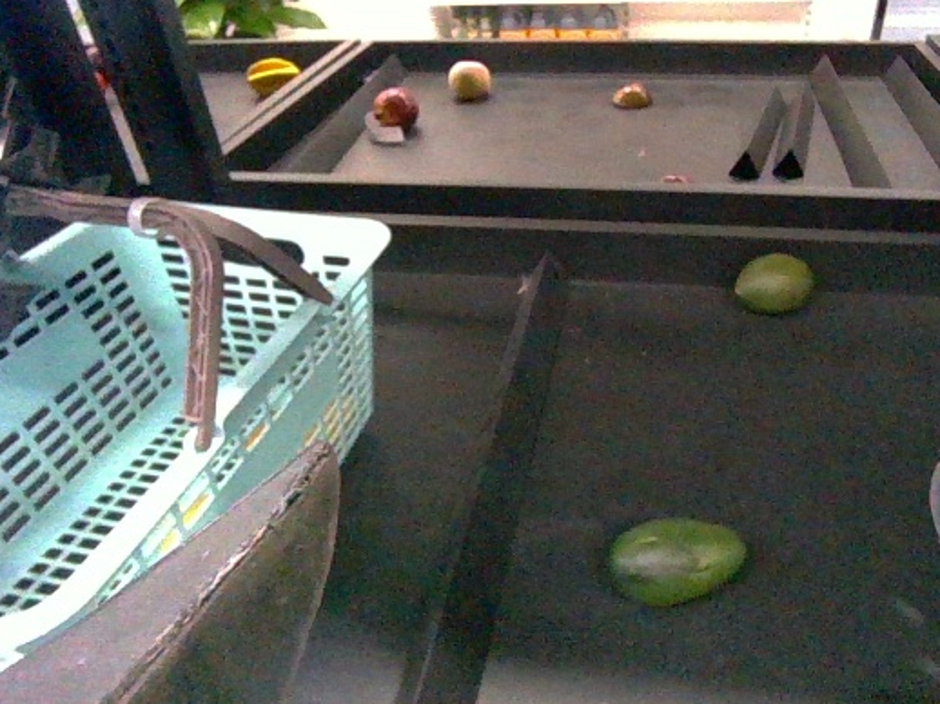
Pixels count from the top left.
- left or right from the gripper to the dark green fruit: right
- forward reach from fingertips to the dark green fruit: 28.1 cm
